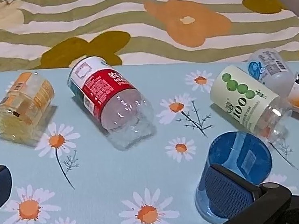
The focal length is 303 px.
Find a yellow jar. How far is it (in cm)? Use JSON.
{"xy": [23, 106], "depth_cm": 36.3}
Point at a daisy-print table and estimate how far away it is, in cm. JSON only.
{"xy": [98, 183], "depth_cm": 34.0}
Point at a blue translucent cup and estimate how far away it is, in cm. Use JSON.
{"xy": [250, 154], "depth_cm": 27.7}
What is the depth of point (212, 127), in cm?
39.0
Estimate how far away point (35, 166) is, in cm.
36.0
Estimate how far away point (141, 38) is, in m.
0.81
